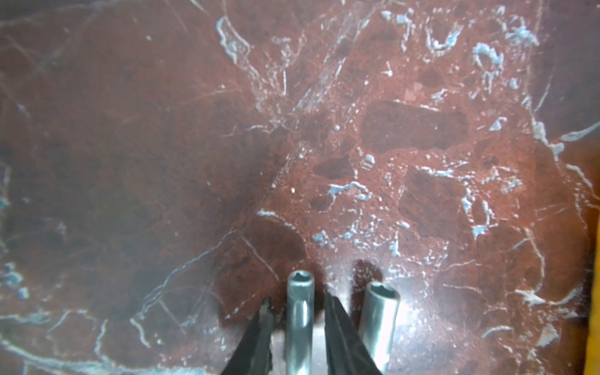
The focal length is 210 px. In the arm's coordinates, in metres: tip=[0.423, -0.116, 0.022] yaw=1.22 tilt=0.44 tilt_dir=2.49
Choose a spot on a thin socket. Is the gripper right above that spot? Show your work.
Thin socket: pixel (301, 280)
Spot straight below the gripper: (299, 305)
Gap right in the image ≈ 0.000 m
Gap up in the image ≈ 0.014 m
Image right, in the arm's axes = (cos(yaw), sin(yaw)) = (cos(1.22), sin(1.22)) = (0.344, 0.939)
Image up, in the arm's axes = (-sin(yaw), cos(yaw)) = (-0.939, 0.344)
Move = gap right · image right + gap up · image up = 0.000 · (0.344, 0.939) + 0.014 · (-0.939, 0.344) = (-0.013, 0.005) m
Target = tip + move = (0.423, -0.116) + (-0.013, 0.005) = (0.410, -0.111) m
Distance to move = √((-0.013)² + 0.005²) = 0.014 m
Lined up (within 0.02 m)? 0.014 < 0.02, so yes
